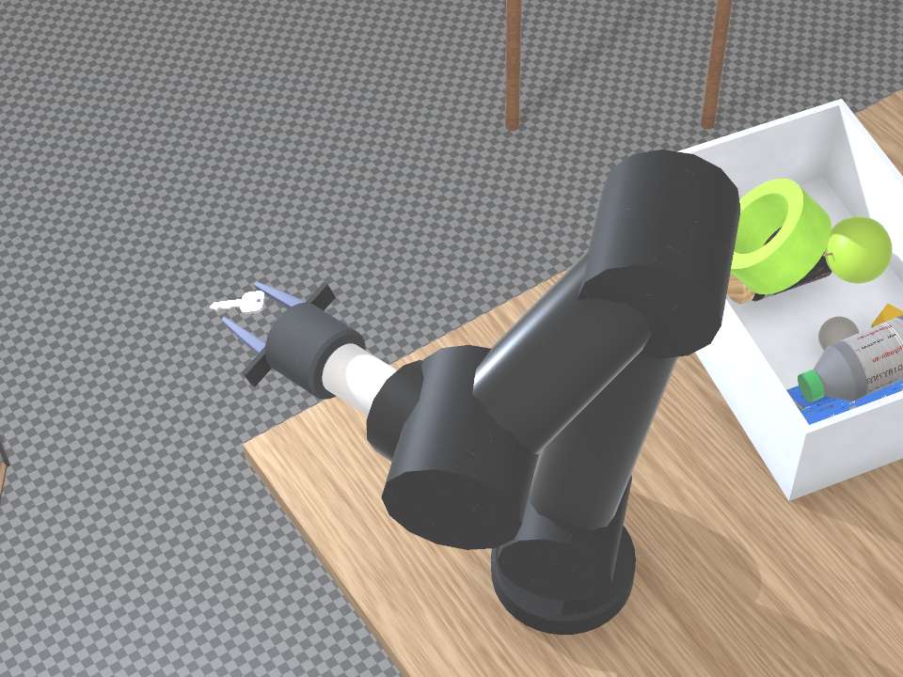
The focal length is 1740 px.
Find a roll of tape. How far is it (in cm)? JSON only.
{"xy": [787, 245], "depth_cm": 174.7}
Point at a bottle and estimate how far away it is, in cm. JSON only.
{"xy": [857, 364], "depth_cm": 170.8}
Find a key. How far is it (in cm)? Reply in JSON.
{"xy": [245, 304], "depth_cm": 146.9}
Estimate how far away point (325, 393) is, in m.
1.41
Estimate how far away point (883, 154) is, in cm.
187.8
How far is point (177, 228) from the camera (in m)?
3.24
